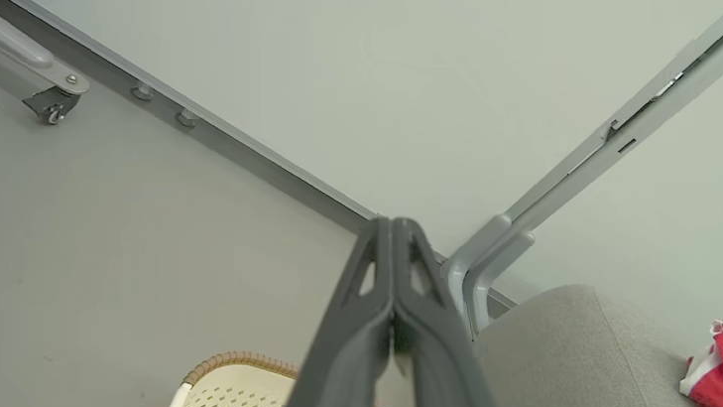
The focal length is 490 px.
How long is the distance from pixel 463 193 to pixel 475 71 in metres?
0.238

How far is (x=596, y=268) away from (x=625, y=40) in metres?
0.482

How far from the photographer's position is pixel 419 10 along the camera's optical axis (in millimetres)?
742

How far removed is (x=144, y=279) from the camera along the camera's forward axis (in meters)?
0.653

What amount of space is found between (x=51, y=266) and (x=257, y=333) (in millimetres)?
276

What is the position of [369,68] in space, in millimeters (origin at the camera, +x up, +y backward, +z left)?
(220, -799, -14)

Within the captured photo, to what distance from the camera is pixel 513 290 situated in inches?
41.82

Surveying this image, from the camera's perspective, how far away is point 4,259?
1.845ft

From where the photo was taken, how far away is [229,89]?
834 mm

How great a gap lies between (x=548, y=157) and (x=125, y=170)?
714 millimetres

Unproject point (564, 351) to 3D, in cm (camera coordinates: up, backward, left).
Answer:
(-20.0, -64.5, -27.5)

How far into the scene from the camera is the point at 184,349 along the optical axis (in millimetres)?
621

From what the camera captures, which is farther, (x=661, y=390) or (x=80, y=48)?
(x=80, y=48)

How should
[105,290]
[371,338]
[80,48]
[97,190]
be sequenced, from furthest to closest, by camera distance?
[80,48]
[97,190]
[105,290]
[371,338]

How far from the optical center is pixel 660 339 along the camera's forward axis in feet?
2.140

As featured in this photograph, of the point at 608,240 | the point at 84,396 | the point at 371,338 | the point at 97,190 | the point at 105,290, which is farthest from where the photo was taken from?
the point at 608,240

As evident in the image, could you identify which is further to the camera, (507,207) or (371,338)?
(507,207)

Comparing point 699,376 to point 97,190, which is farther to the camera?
point 97,190

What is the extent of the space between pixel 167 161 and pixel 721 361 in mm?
847

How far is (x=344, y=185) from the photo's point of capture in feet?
3.058

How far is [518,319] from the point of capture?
0.755m

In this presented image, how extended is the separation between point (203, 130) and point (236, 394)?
58.2 centimetres

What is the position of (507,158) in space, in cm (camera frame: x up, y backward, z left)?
(8.3, -88.1, -26.7)
